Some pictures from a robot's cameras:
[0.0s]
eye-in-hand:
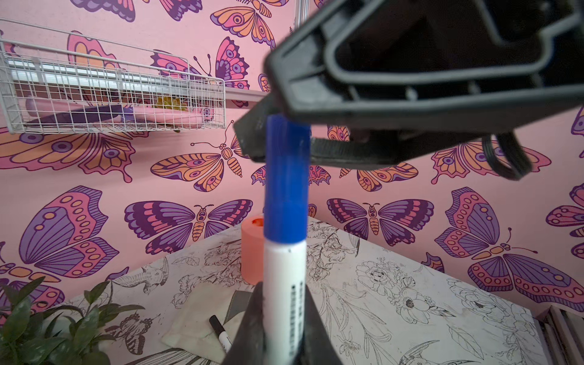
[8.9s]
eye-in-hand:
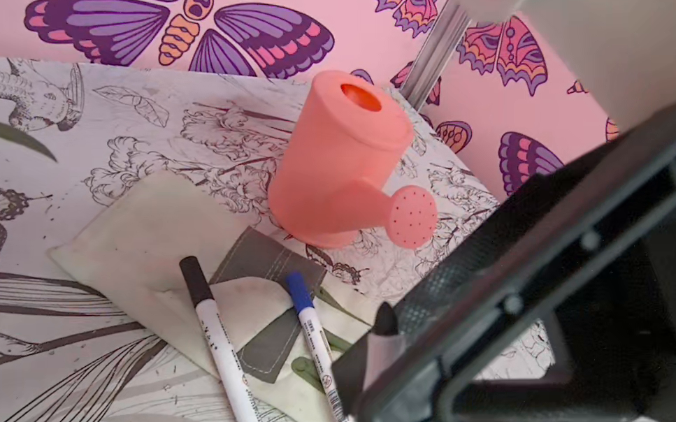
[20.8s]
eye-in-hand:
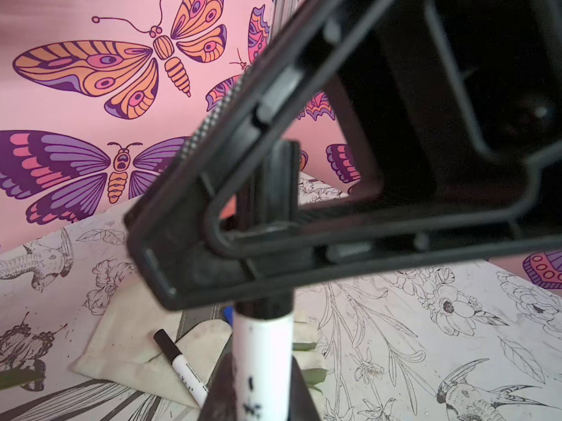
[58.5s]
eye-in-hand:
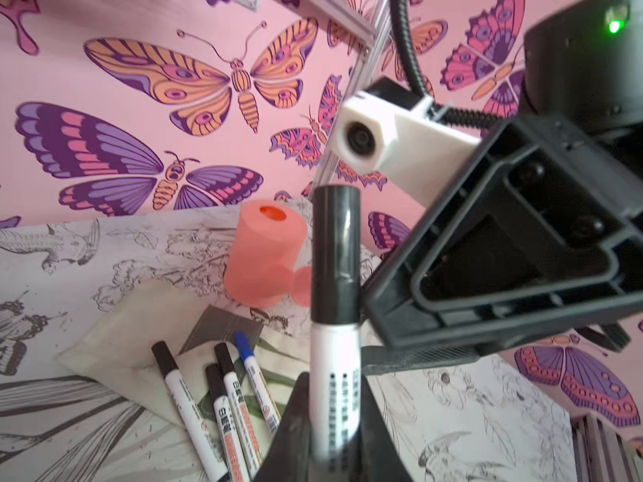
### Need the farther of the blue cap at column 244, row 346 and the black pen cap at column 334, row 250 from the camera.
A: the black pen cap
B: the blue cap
B

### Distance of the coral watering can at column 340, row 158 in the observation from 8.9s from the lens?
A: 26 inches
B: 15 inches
B

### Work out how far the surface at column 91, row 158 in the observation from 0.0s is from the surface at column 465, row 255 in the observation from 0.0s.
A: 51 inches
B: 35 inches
B

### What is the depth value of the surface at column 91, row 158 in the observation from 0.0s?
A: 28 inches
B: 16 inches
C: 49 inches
B

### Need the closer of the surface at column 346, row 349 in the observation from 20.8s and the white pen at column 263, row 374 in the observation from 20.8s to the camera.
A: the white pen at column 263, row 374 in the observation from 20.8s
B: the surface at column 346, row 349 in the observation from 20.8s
A

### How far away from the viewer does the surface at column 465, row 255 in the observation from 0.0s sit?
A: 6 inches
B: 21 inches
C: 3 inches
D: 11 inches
B

